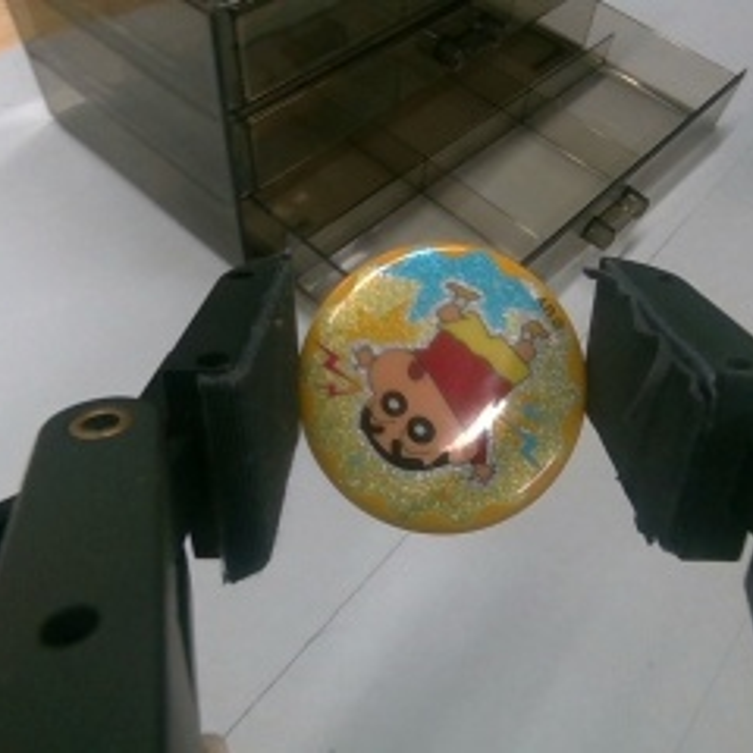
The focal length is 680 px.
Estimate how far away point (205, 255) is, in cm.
26.2
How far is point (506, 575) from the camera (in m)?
0.203
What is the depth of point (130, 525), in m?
0.061
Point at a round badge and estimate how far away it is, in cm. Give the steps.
Pixel: (440, 356)
Edges: (440, 246), (440, 531)
Size in the image = 531 - 246 = 285 px
Real size ~ 4.0 cm
Distance from the camera = focal length * real size / size in the image = 680 * 4.0 / 285 = 9.5 cm
